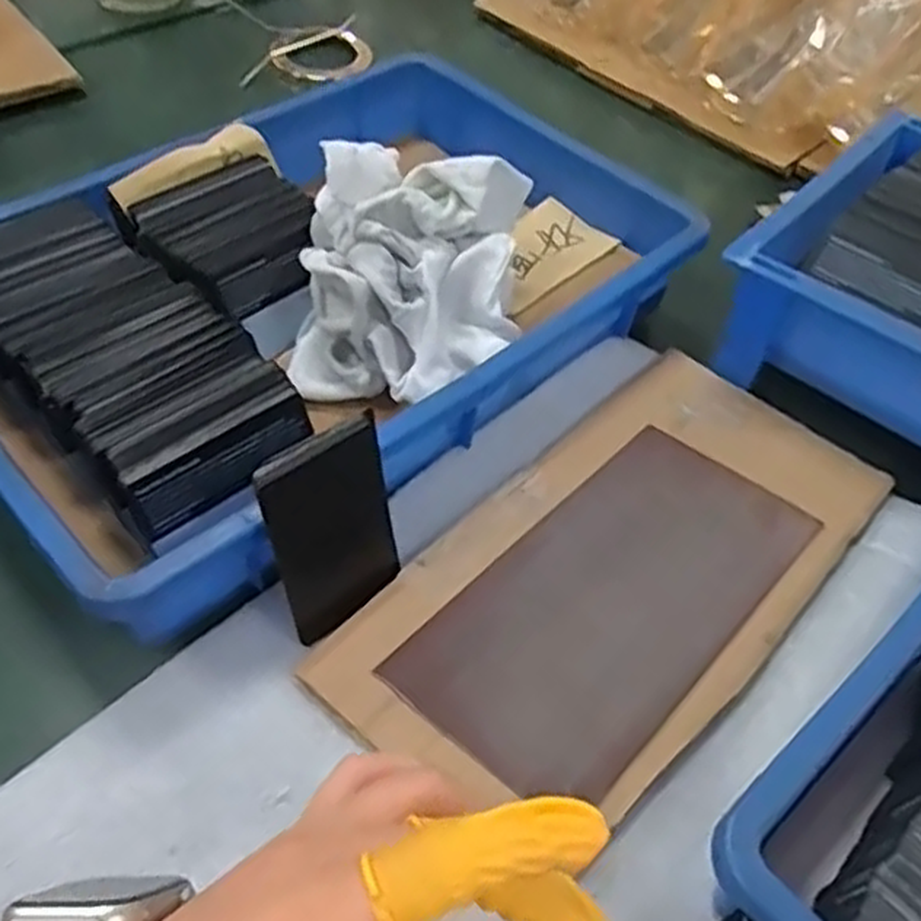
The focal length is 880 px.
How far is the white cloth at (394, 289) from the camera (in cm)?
44.7
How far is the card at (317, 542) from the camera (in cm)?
35.3
